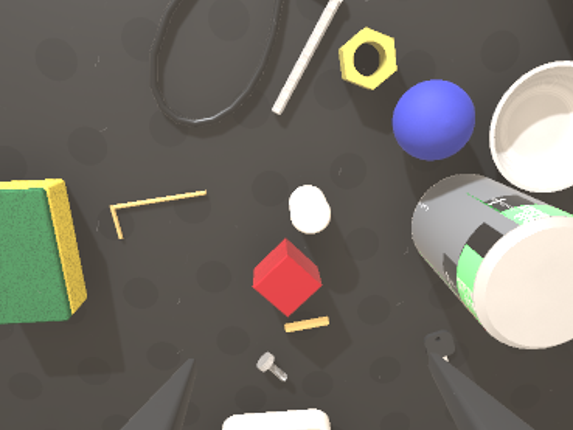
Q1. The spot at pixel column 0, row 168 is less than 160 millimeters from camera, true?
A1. No

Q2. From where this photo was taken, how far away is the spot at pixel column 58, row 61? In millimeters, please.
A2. 278 millimeters

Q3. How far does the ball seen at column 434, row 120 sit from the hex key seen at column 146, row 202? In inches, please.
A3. 7.7 inches

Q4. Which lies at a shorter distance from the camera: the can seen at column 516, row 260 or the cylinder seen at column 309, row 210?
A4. The can

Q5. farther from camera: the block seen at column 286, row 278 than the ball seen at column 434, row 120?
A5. Yes

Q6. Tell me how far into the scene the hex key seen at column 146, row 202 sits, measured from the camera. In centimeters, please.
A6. 30.4 centimeters

